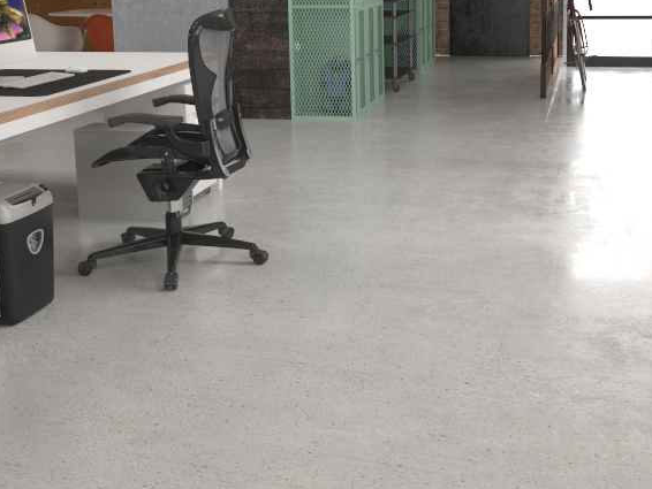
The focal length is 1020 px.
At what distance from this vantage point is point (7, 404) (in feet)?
10.3

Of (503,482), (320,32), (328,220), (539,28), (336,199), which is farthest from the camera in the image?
(539,28)

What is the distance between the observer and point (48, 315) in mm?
3873

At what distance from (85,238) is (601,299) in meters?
2.40

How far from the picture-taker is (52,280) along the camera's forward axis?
3.99 m

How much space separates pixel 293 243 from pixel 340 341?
4.01ft

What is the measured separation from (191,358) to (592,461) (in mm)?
1370

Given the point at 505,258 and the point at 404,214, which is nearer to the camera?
the point at 505,258

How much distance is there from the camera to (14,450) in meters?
2.87

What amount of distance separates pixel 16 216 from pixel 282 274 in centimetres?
110

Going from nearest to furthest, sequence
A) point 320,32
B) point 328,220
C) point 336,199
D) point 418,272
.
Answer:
point 418,272 → point 328,220 → point 336,199 → point 320,32

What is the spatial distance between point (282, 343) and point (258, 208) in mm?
1877

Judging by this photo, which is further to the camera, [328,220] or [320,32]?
[320,32]

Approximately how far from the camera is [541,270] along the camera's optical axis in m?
4.19

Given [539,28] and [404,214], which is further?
[539,28]

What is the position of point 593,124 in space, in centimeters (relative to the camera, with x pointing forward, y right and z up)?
(750, 200, 89)

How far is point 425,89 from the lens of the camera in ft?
31.5

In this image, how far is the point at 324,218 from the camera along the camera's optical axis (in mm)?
5107

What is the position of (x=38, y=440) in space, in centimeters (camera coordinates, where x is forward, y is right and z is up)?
(292, -78, -53)

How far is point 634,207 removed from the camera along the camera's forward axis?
5.13m

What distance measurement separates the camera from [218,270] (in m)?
4.33

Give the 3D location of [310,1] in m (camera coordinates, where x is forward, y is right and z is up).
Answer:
(8.13, -0.13, 1.96)

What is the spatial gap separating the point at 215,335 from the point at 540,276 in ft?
4.44
